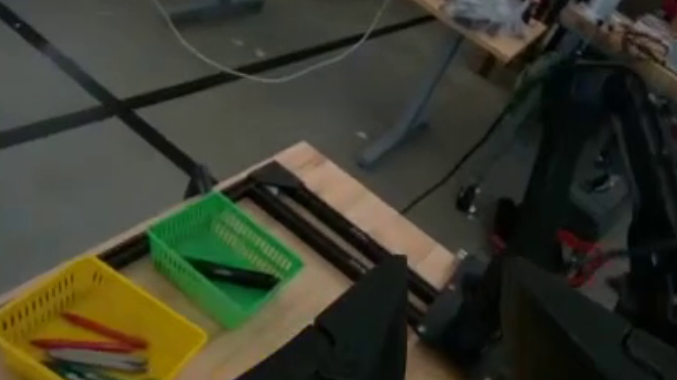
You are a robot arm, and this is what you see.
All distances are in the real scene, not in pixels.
How far do you reckon the spot at column 473, row 297 is from the spot at column 39, row 66? A rough figure will do.
=> 7 feet
Farther one, the spot at column 289, row 195 or the spot at column 39, row 66?
A. the spot at column 289, row 195 B. the spot at column 39, row 66
=> B
What's the length of the vector from the spot at column 446, row 134 to the spot at column 289, row 195?
A. 7 feet B. 4 feet
=> A
In this picture, how far from the camera is the spot at column 22, row 57?
A. 14 feet B. 7 feet
=> B
how far the spot at column 423, row 138 from the spot at column 22, row 57
A. 6 feet B. 12 feet
=> A
What is the depth value of the spot at column 473, row 297?
A. 10 feet B. 2 feet C. 5 feet
=> B
Which one is closer to the lens, the spot at column 446, row 134 or the spot at column 134, row 56, in this image?
A. the spot at column 134, row 56 B. the spot at column 446, row 134
=> A
